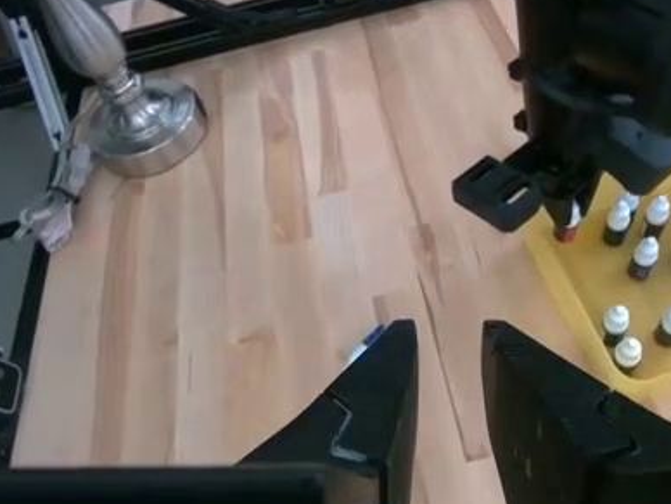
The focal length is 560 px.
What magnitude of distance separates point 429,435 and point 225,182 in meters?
0.346

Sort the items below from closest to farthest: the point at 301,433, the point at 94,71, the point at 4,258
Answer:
1. the point at 301,433
2. the point at 94,71
3. the point at 4,258

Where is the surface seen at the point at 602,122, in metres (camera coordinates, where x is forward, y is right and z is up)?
(0.319, 0.160, 0.078)

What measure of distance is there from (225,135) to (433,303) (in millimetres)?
327

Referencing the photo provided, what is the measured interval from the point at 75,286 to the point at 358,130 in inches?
12.88

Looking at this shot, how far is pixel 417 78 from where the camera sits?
64.3cm

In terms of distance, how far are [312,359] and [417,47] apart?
407 mm

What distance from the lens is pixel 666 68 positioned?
238mm

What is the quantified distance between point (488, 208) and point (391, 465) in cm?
30.5

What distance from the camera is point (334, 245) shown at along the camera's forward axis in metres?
0.539

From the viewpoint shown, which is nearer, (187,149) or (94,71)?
(94,71)

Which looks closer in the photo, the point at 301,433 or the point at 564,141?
the point at 301,433

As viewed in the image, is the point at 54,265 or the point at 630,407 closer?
the point at 630,407

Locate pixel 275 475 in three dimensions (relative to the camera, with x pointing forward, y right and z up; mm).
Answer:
(36, -4, -14)

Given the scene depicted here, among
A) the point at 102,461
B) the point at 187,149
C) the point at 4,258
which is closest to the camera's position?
the point at 102,461

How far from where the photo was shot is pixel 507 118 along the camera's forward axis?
1.893 feet

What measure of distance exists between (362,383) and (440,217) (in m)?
0.463

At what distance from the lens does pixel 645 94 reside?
25.1 cm

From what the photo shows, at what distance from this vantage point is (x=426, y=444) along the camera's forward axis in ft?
1.365

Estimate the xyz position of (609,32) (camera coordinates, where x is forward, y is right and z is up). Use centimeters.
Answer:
(25.7, 13.2, 10.6)

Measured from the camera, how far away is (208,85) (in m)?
0.723

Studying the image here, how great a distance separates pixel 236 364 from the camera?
1.617ft

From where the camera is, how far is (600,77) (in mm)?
281
